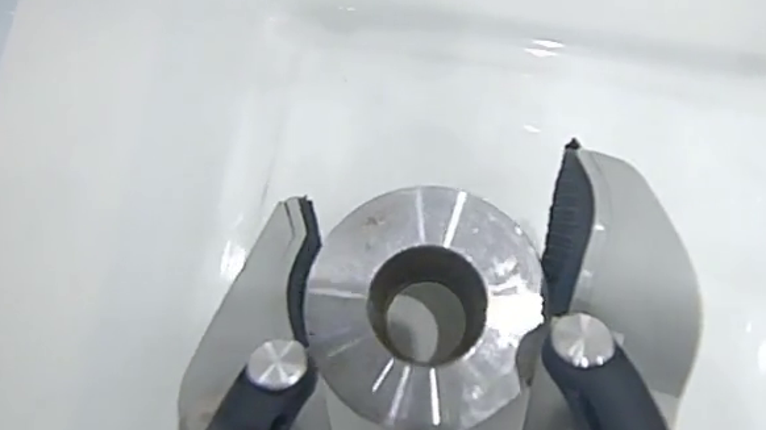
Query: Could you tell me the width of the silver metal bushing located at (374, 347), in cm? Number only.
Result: 4
